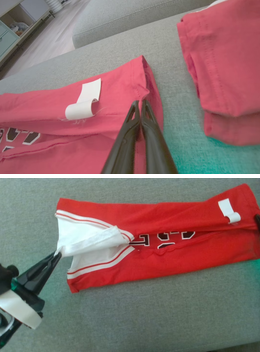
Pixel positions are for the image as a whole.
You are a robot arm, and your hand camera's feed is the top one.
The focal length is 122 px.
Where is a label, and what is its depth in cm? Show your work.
Pixel: (84, 104)
Endpoints: (74, 119), (101, 81)
Size in pixels = sqrt((101 - 74)^2 + (119 - 81)^2) = 47 px
Physical size: about 4.9 cm
Depth = focal length * physical size / size in pixels = 122 * 4.9 / 47 = 12.7 cm
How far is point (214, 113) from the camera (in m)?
0.091
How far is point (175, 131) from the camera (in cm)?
10.7
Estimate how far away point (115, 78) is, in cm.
13.8
